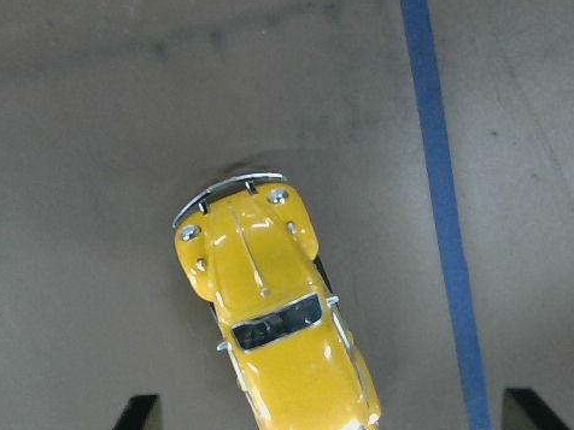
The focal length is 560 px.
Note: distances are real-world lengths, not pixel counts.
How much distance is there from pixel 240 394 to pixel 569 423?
0.156m

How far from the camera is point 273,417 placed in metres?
0.188

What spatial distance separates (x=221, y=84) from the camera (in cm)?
19.7

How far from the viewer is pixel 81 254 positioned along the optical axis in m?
0.206

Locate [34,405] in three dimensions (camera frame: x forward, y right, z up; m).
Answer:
(0.219, -0.098, -0.074)

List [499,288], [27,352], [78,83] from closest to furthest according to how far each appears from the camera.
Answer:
1. [78,83]
2. [27,352]
3. [499,288]

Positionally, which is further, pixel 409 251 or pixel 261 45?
pixel 409 251

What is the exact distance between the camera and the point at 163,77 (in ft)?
0.634

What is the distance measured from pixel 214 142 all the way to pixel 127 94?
0.112 ft

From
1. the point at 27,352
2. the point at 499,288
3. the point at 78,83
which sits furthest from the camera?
the point at 499,288

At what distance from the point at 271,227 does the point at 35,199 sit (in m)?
0.085

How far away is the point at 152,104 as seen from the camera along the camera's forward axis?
7.69 inches

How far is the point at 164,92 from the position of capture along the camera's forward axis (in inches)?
7.66

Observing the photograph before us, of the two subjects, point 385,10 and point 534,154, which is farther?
point 534,154

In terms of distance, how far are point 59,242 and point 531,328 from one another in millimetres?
198

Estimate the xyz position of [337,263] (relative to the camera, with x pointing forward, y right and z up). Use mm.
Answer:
(222, 20, -19)

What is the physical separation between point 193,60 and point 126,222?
6.4 centimetres

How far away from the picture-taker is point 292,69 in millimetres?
199

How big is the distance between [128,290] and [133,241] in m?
0.020

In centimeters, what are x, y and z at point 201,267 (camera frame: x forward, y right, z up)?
(19.5, -3.0, -1.8)

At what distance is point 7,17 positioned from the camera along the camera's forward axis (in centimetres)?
18.1

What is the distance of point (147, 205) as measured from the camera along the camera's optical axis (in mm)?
205

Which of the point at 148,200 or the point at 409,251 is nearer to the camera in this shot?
the point at 148,200
